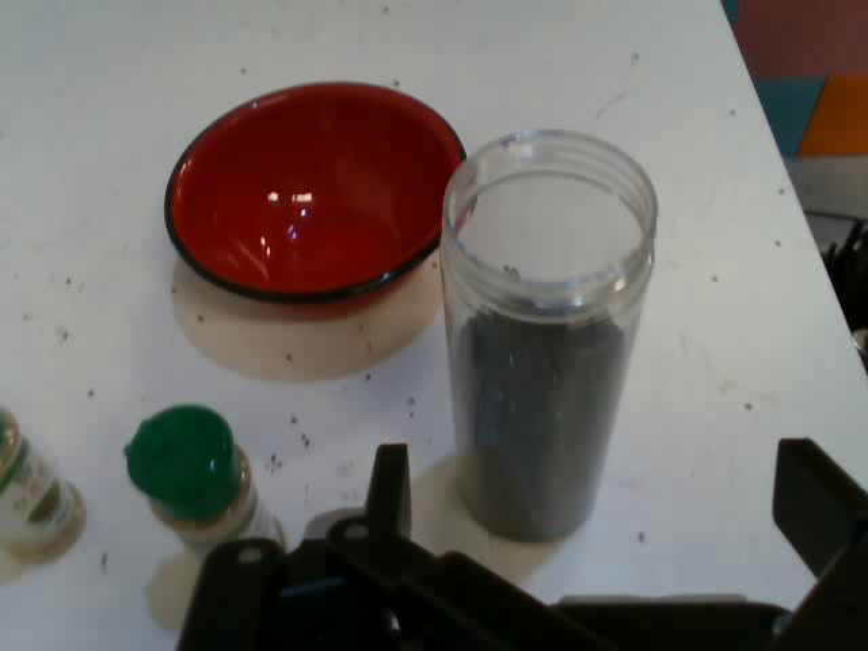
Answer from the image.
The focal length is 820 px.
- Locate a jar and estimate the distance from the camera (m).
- [549, 339], 0.235 m
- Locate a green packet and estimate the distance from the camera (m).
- I can't tell, because I don't see any green packet.
